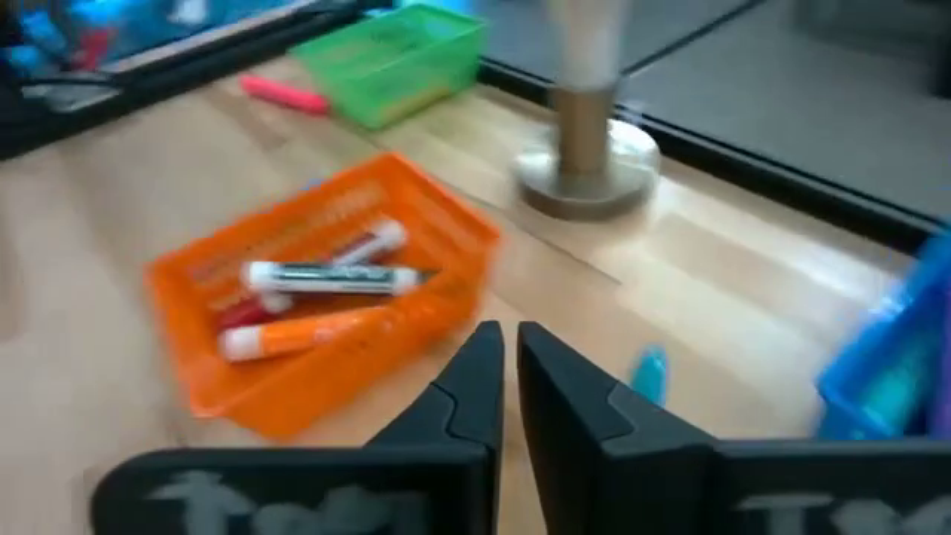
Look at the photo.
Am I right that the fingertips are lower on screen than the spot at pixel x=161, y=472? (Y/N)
N.
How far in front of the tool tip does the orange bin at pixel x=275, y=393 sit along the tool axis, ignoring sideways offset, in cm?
Approximately 7.2 centimeters.
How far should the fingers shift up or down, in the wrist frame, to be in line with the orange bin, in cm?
Down: 6.5 centimeters.
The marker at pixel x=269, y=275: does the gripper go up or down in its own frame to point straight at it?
Down.
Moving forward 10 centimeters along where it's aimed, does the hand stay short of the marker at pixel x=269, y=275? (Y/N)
Y.
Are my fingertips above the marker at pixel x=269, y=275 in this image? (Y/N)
N.
